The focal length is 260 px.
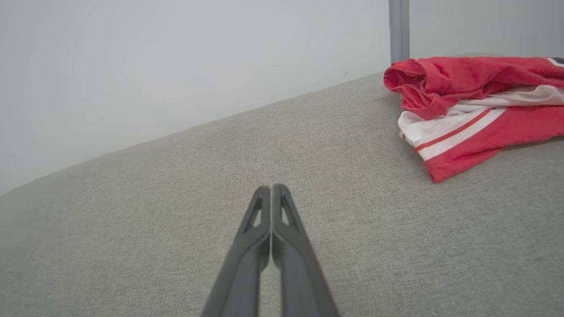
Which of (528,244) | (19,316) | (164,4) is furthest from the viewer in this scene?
(164,4)

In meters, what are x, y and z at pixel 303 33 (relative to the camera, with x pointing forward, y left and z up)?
(0.560, -0.047, 0.277)

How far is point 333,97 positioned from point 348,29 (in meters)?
0.27

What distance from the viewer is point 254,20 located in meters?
0.53

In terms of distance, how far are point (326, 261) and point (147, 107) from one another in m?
0.60

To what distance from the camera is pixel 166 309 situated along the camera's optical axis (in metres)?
0.19

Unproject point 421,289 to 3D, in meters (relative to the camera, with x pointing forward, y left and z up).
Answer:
(0.164, -0.085, -0.081)

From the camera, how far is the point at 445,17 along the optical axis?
59.5 cm

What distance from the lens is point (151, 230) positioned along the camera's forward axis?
0.26 metres

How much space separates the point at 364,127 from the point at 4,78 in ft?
2.62

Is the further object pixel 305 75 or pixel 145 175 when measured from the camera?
pixel 305 75

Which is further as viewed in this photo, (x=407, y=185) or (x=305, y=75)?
(x=305, y=75)

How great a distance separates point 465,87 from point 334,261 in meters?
0.19

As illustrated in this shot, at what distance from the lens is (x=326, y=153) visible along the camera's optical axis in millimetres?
279

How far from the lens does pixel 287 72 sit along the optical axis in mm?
607

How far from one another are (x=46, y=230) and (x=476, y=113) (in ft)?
1.68

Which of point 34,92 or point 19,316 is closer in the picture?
point 19,316

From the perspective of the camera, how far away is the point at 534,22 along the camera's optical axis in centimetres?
61.6

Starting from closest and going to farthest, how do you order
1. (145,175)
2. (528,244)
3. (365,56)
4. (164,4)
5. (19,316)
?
(528,244), (19,316), (145,175), (164,4), (365,56)

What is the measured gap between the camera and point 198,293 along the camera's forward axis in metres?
0.20

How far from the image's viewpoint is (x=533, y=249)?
16.2 cm

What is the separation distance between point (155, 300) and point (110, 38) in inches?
22.01

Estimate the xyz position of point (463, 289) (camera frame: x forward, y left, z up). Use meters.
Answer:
(0.158, -0.108, -0.078)
